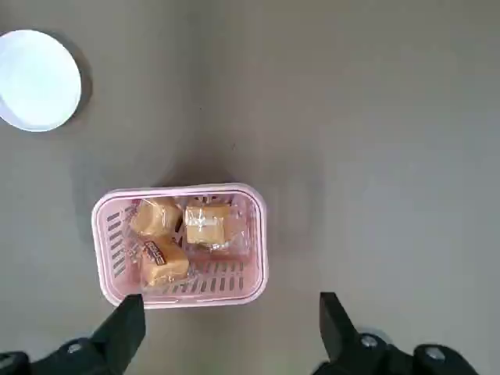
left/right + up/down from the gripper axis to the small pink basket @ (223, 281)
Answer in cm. Left by 4.5 cm and down by 16.5 cm
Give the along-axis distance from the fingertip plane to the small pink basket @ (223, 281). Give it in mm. 392 mm
